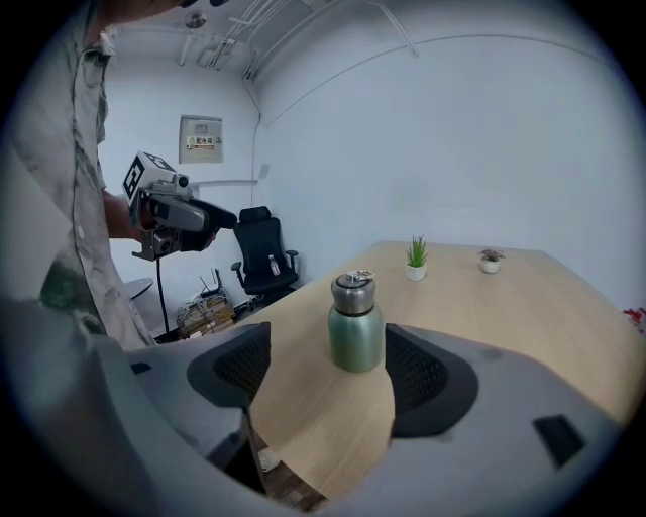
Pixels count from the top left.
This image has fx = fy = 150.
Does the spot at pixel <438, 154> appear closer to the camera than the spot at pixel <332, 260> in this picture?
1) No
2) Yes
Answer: 2) Yes
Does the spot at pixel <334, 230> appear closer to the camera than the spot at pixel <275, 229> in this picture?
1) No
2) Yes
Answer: 2) Yes
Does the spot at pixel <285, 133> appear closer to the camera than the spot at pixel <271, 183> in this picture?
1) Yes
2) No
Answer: 1) Yes
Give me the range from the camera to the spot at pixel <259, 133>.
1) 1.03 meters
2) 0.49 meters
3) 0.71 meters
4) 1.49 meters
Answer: 4) 1.49 meters
